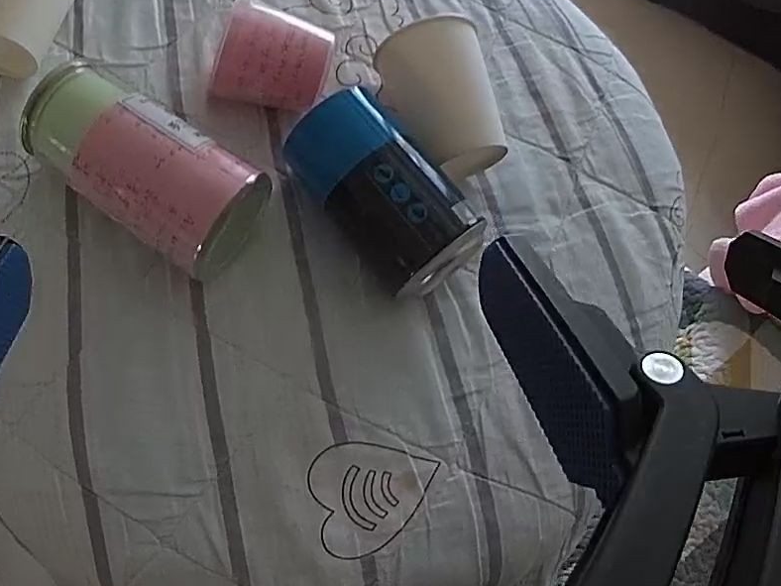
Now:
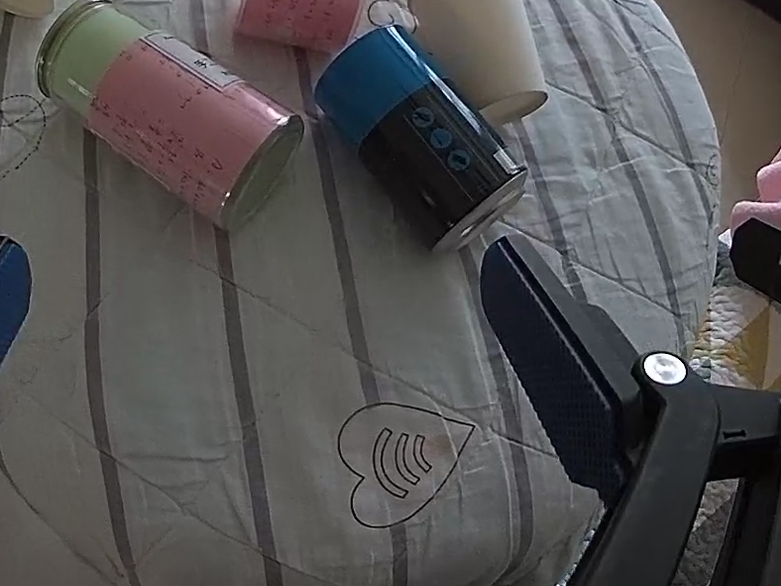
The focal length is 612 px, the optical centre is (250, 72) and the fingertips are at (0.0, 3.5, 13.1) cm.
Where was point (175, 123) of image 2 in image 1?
[151, 181]
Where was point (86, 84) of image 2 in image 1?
[68, 144]
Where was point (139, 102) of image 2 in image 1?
[117, 162]
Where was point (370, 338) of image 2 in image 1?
[337, 382]
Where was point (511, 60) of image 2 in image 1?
[471, 117]
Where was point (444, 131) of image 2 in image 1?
[404, 186]
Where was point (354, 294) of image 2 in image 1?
[322, 341]
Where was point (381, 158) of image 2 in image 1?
[347, 211]
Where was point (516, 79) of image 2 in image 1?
[475, 135]
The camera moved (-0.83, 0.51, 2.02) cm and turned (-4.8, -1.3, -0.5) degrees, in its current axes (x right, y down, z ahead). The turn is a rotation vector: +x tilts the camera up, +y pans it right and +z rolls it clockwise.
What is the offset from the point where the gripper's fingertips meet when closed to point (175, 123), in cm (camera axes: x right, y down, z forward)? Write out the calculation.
Match in image 1: (151, 181)
Lens distortion: small
Without the rotation = (151, 181) rotated by (4.8, 1.3, 0.5) degrees = (166, 128)
Disparity in x = 166 - 175 = -9 px, too small to triangulate
Depth ≈ 27.9 cm
Right of the camera = (x - centre x) * depth / focal length = (175 - 250) * 27.9 / 612 = -3.4 cm
Down from the camera = (y - centre y) * depth / focal length = (123 - 72) * 27.9 / 612 = 2.3 cm
From the fingertips = (right, down, depth) - fingertips = (-3.4, 2.3, 27.9) - (0.0, 3.5, 13.1) = (-3.4, -1.2, 14.8) cm
Between the fingers? no
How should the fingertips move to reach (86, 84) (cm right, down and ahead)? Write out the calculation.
Match in image 1: (68, 144)
Lens distortion: small
Without the rotation = (68, 144) rotated by (4.8, 1.3, 0.5) degrees = (84, 91)
Disparity in y = 91 - 84 = 7 px, too small to triangulate
Depth ≈ 29.6 cm
Right of the camera ≈ -8.1 cm
Down from the camera ≈ 0.6 cm
From the fingertips = (right, down, depth) - fingertips = (-8.1, 0.6, 29.6) - (0.0, 3.5, 13.1) = (-8.1, -2.9, 16.5) cm
Between the fingers? no
